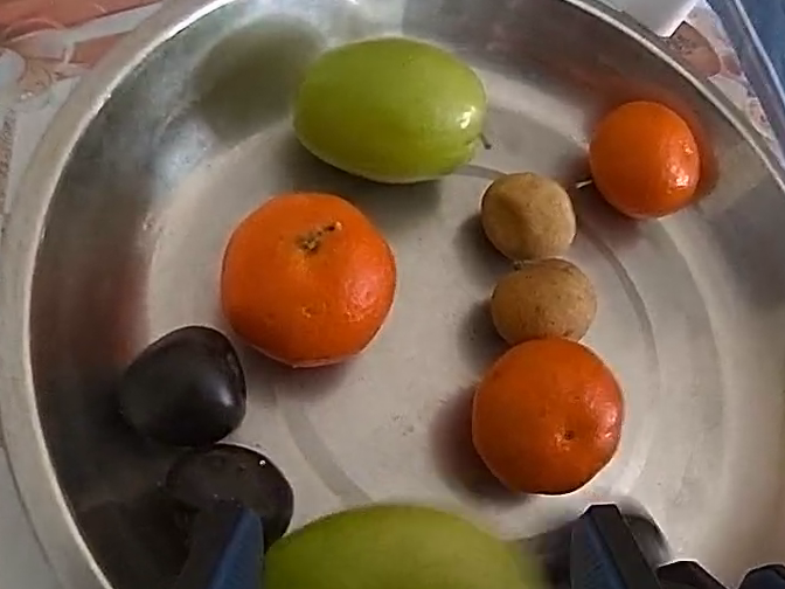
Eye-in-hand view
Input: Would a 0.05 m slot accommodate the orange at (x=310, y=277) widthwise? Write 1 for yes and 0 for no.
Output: 1
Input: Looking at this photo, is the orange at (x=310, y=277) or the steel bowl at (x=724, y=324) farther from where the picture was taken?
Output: The steel bowl.
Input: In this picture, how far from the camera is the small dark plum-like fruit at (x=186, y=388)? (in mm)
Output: 143 mm.
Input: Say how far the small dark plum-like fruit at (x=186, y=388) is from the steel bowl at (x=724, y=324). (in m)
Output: 0.168 m.
